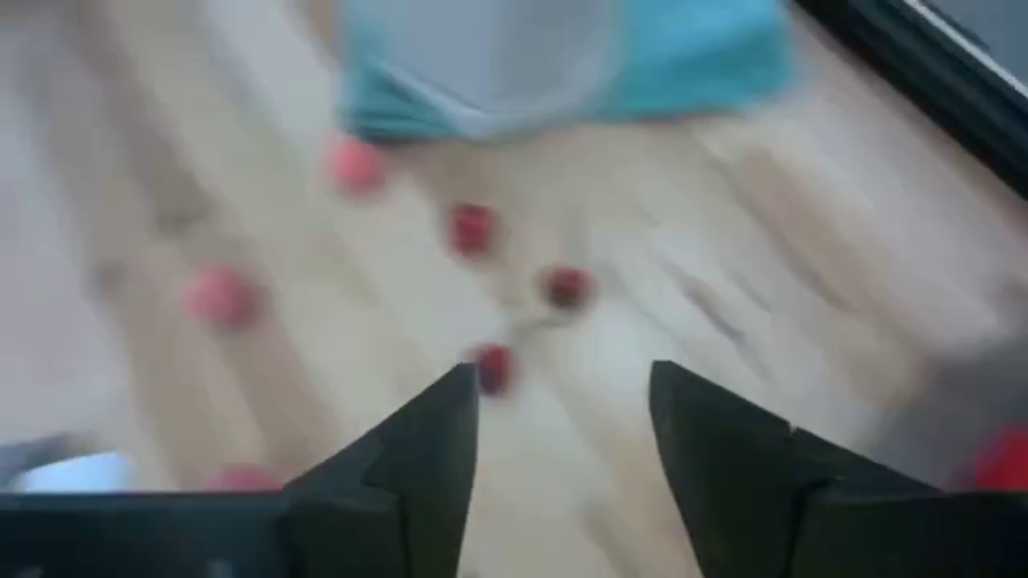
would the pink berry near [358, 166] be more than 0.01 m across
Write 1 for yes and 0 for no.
1
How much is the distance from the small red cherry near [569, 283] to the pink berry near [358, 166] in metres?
0.125
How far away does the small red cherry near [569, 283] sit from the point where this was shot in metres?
0.234
